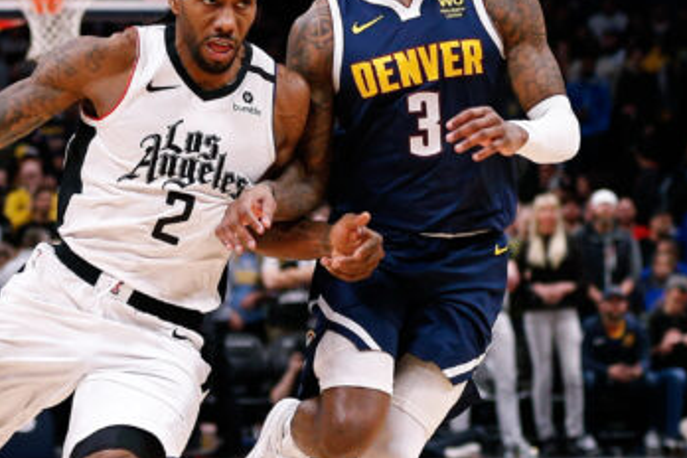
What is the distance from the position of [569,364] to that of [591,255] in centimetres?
111

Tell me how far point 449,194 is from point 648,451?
10.4m

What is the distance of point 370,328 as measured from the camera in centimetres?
577

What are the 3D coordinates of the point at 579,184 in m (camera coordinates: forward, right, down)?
(18.43, 2.13, -0.40)

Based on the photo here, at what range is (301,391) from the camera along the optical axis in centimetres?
605

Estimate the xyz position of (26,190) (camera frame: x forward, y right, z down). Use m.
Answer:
(16.29, -2.55, -0.31)

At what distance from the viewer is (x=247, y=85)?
571 cm

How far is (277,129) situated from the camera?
5744 mm

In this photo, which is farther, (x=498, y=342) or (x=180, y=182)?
(x=498, y=342)

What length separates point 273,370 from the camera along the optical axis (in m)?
15.4

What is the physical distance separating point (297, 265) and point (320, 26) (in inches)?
364

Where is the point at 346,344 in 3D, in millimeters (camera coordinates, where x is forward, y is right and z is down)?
(5755, 8, 327)

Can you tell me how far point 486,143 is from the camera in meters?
5.39

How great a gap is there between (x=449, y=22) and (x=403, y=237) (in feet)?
2.11

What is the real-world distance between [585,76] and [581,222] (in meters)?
2.74

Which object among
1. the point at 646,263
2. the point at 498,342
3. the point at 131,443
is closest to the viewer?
the point at 131,443

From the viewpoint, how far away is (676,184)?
62.4 ft

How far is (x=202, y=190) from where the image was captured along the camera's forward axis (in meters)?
5.63

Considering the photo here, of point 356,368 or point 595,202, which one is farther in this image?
point 595,202

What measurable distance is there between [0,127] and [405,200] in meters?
1.21

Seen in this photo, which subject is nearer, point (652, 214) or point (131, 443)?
point (131, 443)

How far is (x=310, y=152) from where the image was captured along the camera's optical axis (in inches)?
231

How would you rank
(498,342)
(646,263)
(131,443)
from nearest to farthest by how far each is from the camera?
(131,443), (498,342), (646,263)
